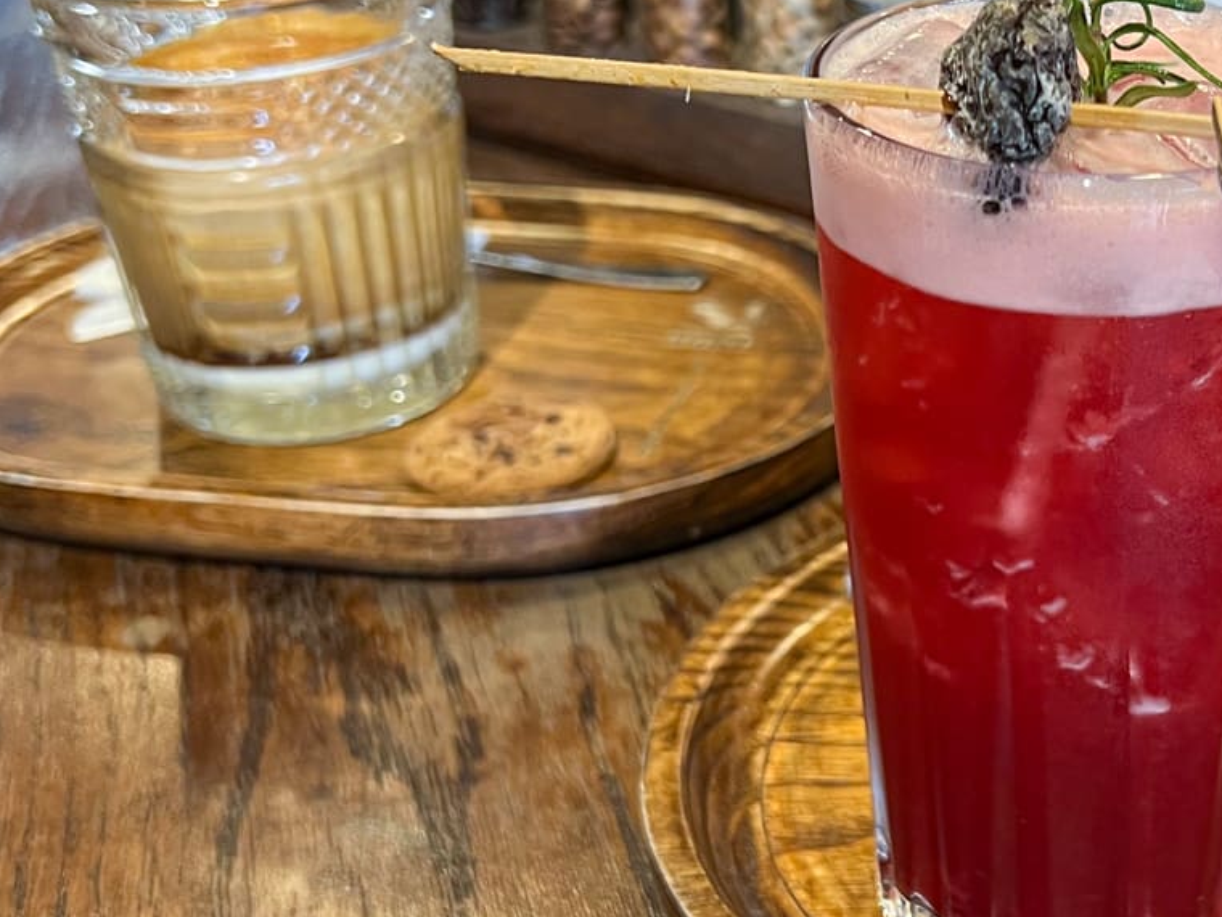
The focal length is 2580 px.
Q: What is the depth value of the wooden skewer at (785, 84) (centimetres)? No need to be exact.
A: 35 centimetres.
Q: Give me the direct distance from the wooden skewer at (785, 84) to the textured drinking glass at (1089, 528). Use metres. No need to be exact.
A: 0.08 metres.
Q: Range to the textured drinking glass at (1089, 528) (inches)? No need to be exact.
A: 15 inches.
